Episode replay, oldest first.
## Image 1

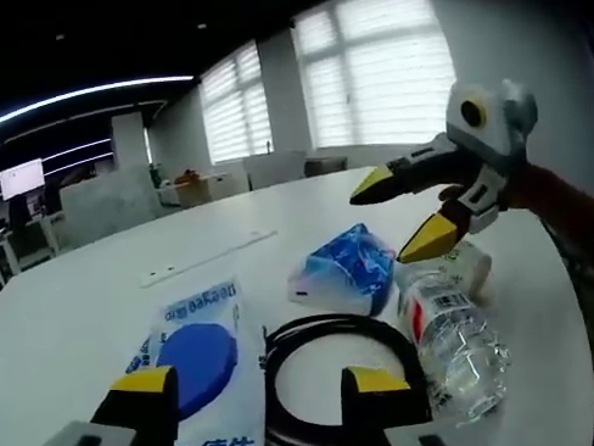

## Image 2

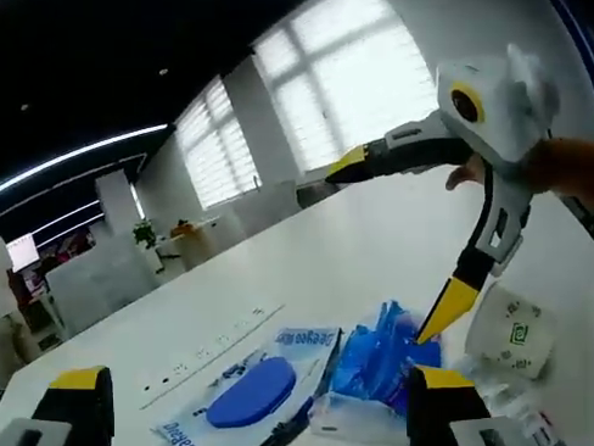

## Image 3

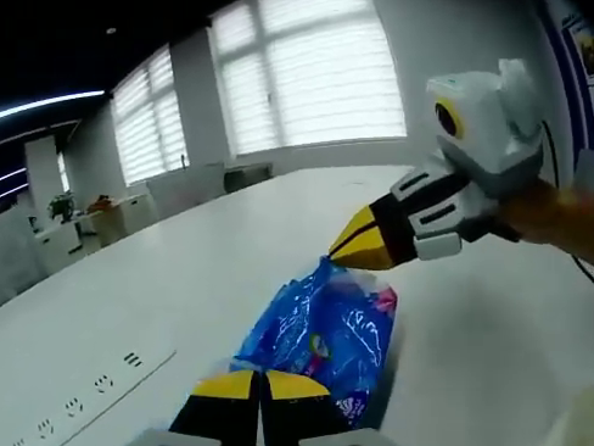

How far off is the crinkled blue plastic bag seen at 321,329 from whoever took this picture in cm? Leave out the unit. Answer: 13.5
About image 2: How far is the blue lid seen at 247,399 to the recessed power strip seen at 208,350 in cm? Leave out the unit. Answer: 16.8
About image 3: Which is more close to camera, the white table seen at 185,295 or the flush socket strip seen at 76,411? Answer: flush socket strip
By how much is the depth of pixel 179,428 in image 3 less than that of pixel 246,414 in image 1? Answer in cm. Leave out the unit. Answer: 5.9
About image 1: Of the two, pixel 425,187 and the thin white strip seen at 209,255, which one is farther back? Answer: thin white strip seen at 209,255
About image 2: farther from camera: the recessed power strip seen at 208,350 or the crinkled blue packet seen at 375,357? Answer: recessed power strip
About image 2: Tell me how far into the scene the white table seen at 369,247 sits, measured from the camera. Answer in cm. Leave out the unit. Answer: 55.4
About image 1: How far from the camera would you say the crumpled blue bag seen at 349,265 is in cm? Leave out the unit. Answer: 25.7
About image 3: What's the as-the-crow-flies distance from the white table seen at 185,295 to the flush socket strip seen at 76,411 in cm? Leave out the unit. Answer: 20.6
